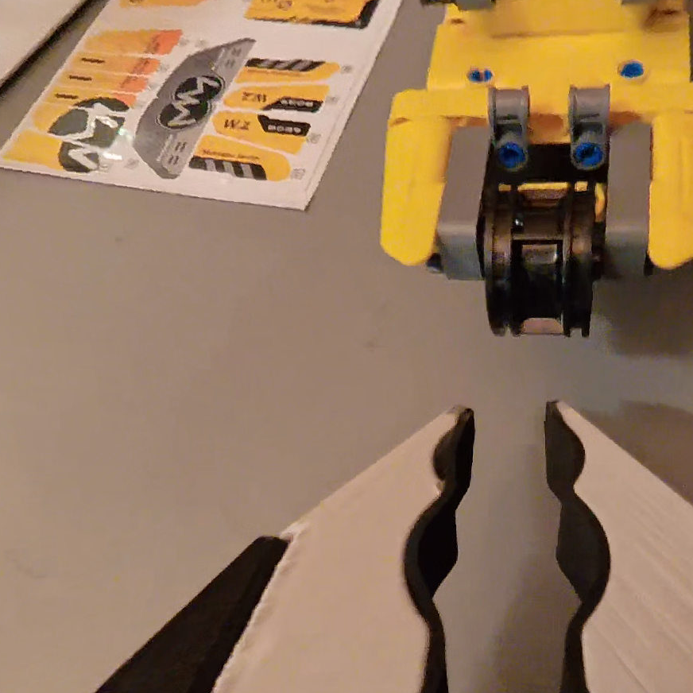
Pixel [577, 134] has a depth from the camera of 5.3 in.
Of pixel [118, 663] and pixel [277, 627], the lower depth value goes to pixel [277, 627].
The distance between the lens and pixel [691, 489] is 6.0 in.
